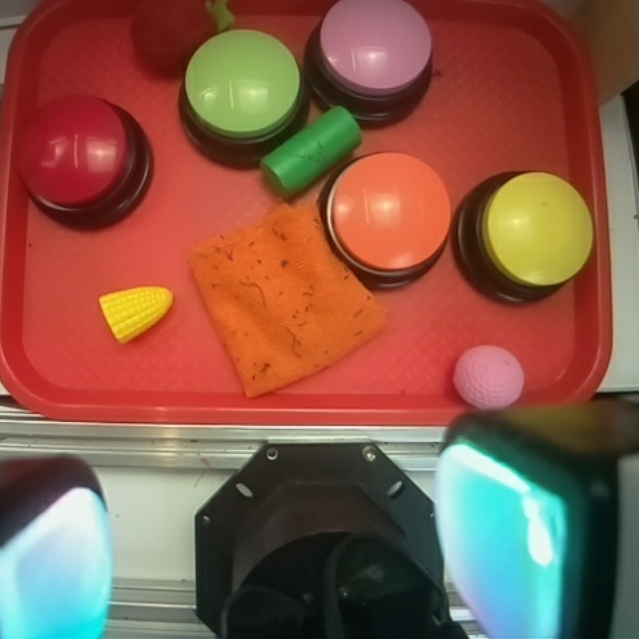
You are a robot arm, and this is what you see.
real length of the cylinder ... 6.6 cm
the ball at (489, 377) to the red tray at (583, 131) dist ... 19.3 cm
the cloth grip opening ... 8.8 cm
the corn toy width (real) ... 2.7 cm
